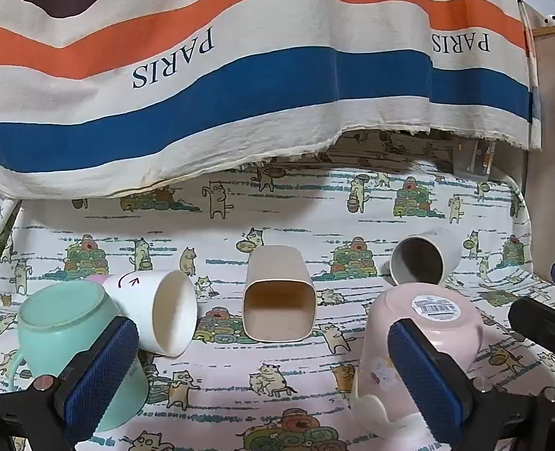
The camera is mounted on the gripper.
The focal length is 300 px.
lens-to-surface at [431, 378] distance: 7.0 cm.
the surface at [127, 439] vs the surface at [11, 159] closest: The surface at [127, 439].
depth of the surface at [355, 242]: 43.1 cm.
line length the surface at [355, 242] to the surface at [11, 159]: 49.1 cm.
nearer the camera, the surface at [454, 55] or the surface at [404, 56]: The surface at [404, 56].
sensor-to-surface at [154, 413] distance: 17.3 cm.
